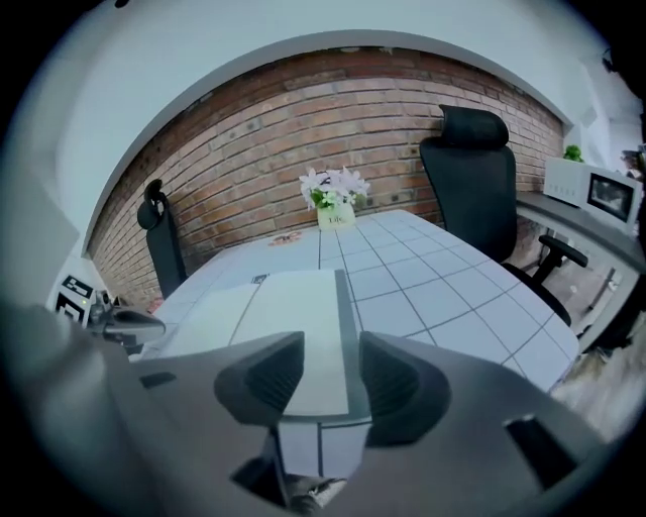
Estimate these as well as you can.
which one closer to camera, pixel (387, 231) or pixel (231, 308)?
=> Pixel (231, 308).
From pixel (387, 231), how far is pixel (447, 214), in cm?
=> ~31.1 cm.
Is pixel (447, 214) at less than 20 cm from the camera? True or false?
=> False.
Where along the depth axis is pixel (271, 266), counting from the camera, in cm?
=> ~36.4 cm.
